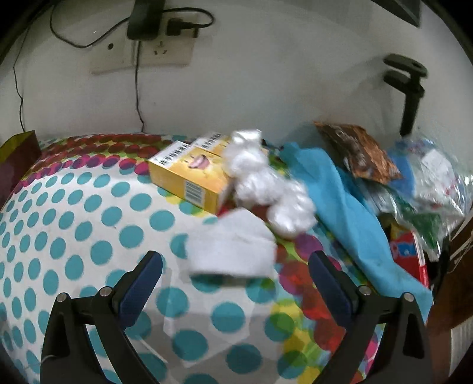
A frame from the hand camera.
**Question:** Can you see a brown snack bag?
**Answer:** Yes

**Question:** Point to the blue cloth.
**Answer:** (349, 213)

